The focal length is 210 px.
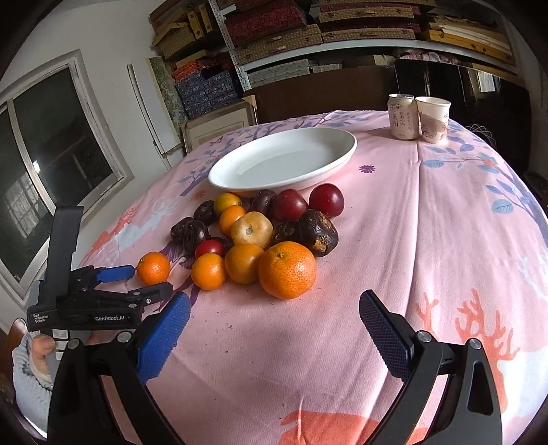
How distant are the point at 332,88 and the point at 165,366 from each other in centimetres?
128.8

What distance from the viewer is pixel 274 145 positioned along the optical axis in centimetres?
42.9

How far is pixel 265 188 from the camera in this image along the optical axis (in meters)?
0.247

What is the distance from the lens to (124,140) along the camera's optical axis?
104.2cm

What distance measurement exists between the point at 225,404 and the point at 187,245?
0.184 metres

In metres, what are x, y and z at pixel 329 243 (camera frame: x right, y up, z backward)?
(0.046, -0.008, -0.176)

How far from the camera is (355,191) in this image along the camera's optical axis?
253 millimetres

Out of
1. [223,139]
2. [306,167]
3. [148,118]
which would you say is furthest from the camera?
[148,118]

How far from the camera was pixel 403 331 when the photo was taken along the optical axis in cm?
6.8

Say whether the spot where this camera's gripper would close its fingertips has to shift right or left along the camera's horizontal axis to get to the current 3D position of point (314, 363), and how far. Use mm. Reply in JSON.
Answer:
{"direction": "right", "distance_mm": 25}

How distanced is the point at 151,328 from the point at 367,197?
0.811ft

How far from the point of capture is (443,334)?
0.099 meters

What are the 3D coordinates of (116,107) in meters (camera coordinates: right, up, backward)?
(-1.063, 0.840, -0.917)

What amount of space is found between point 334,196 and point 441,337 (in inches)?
6.46

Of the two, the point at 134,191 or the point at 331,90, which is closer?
the point at 331,90

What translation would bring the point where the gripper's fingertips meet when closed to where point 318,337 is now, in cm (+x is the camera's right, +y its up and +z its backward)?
(2.9, -3.7, -0.5)

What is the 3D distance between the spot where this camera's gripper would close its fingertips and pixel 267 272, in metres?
0.028

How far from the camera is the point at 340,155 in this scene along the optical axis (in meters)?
0.312

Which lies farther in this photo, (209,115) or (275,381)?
(209,115)

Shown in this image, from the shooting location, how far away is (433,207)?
0.186 metres

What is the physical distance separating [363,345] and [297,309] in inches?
2.40

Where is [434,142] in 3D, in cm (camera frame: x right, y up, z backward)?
(30.0, 17.2, -28.8)

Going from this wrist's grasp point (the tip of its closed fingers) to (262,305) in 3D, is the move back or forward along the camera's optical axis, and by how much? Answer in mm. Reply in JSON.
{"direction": "forward", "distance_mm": 43}

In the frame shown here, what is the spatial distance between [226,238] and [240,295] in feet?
0.306

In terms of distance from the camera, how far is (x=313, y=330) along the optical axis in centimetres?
14.0

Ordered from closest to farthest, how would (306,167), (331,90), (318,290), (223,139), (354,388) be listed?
(354,388) → (318,290) → (306,167) → (223,139) → (331,90)

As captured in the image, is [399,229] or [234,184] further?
[234,184]
